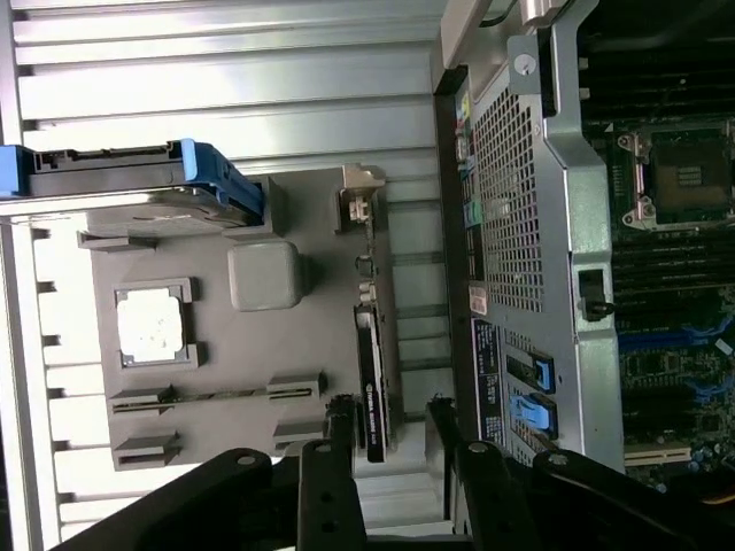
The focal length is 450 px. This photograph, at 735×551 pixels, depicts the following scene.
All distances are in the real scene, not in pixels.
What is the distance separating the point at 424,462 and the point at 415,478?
0.047 ft

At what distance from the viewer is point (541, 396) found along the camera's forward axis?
20.9 centimetres

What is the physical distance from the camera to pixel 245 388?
33.2 cm

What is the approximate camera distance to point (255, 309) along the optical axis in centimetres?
19.5

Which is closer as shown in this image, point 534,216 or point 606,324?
point 606,324

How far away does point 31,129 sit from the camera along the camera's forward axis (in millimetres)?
337

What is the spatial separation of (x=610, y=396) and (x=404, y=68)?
26.8 centimetres

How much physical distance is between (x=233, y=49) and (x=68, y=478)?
1.134ft

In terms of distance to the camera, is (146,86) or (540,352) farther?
(146,86)

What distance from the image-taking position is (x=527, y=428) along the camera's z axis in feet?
0.876

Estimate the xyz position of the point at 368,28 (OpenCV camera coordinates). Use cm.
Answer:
(0.1, -18.9, 33.4)

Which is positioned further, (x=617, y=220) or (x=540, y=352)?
(x=617, y=220)

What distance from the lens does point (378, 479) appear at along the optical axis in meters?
0.342

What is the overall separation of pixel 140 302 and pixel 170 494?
260mm

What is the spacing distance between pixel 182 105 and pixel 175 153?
7.19 inches

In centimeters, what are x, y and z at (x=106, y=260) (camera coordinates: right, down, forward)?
(-18.9, -1.5, 32.7)

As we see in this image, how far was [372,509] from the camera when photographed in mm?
343

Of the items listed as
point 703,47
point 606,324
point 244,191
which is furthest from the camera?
point 703,47

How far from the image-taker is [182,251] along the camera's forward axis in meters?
0.328

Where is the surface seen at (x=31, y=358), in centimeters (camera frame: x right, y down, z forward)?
(-24.9, 5.8, 33.3)

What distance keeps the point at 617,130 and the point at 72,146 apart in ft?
1.317

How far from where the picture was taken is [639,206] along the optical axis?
321 millimetres

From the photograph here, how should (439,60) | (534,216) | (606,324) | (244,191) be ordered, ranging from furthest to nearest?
1. (439,60)
2. (244,191)
3. (534,216)
4. (606,324)
